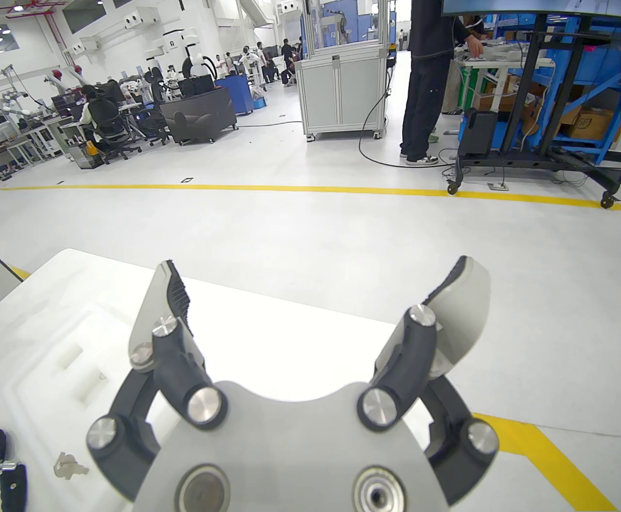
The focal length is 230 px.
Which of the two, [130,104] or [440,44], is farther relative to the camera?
[130,104]

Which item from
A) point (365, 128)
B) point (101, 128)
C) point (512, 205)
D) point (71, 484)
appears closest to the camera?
point (71, 484)

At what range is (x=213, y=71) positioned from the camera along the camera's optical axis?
3.895 m

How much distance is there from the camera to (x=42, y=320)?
48.7 centimetres

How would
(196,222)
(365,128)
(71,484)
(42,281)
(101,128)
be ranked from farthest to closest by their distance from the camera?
(101,128)
(365,128)
(196,222)
(42,281)
(71,484)

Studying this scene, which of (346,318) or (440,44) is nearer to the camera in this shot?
(346,318)

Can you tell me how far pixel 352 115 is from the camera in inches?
103.43

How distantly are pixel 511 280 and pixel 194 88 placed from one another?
4.617 meters

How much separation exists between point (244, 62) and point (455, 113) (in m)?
6.086

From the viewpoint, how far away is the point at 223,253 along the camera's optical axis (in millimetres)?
1564

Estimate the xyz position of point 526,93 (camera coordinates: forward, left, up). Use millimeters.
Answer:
(1346, -1538, 1059)

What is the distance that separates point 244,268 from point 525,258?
1572 mm

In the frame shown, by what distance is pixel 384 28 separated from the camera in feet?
6.775

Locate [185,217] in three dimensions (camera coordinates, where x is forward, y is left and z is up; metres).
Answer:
(2.019, 0.978, 0.290)

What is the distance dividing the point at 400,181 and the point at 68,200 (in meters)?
4.053

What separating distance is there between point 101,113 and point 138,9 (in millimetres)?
4804

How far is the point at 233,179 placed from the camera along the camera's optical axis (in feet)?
8.124

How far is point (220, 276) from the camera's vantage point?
1407 millimetres

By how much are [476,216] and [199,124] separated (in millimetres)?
3949

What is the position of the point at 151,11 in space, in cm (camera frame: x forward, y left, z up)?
(587.5, 405.5, 679.2)

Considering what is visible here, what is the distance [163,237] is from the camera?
184.7cm

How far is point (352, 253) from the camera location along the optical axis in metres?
1.358

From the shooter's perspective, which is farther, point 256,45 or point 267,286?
point 256,45
